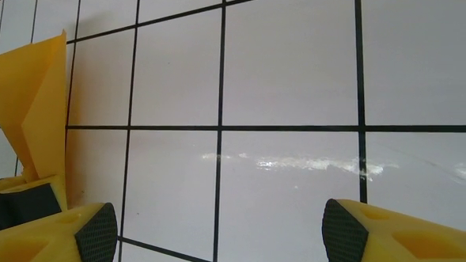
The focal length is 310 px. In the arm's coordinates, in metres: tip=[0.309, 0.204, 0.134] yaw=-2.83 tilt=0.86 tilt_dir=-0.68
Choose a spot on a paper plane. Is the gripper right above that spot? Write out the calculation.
Paper plane: at (27, 95)
Going straight down, the gripper lands at: (324, 192)
Gap right in the image ≈ -0.259 m
Gap up in the image ≈ 0.089 m
Image right, in the arm's axes = (cos(yaw), sin(yaw)) = (cos(-2.83), sin(-2.83)) = (-0.952, -0.307)
Image up, in the arm's axes = (-sin(yaw), cos(yaw)) = (0.307, -0.952)
Move = gap right · image right + gap up · image up = -0.259 · (-0.952, -0.307) + 0.089 · (0.307, -0.952) = (0.274, -0.005) m
Goal = tip + move = (0.309, 0.204) + (0.274, -0.005) = (0.583, 0.199) m
Length of the move = √(0.274² + (-0.005)²) = 0.274 m
Lined up (within 0.02 m)? 0.274 ≥ 0.02, so no
